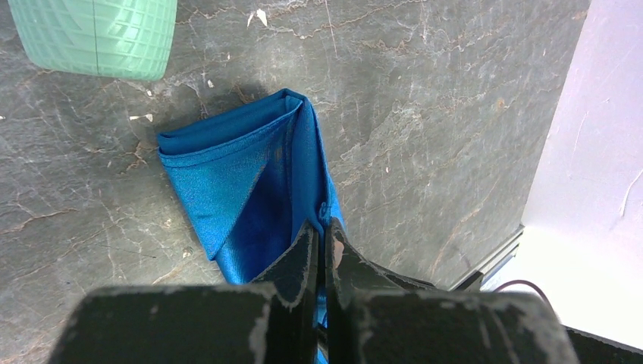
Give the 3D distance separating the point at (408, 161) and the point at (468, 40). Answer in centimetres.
12.3
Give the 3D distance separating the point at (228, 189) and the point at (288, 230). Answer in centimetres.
4.3
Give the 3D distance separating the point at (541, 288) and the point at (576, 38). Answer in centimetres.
48.9
